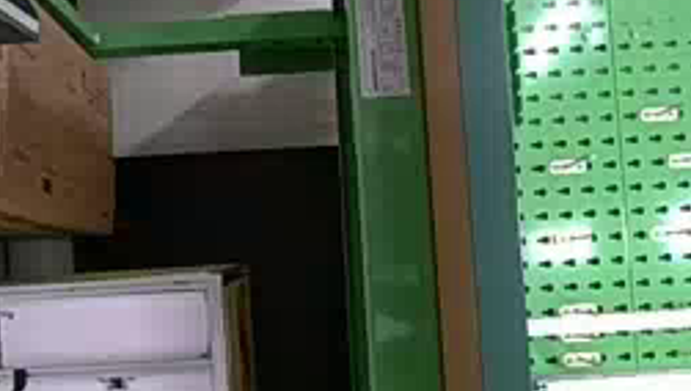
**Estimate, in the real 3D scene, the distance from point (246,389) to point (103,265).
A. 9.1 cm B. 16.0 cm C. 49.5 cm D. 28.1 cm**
C.

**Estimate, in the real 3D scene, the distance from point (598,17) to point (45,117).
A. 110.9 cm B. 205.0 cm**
A.

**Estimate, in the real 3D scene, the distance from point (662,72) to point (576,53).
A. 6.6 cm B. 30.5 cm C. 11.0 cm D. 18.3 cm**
D.

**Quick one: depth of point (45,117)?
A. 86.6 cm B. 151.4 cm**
A.

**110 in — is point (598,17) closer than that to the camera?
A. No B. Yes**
B.

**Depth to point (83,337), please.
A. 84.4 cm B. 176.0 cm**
A.

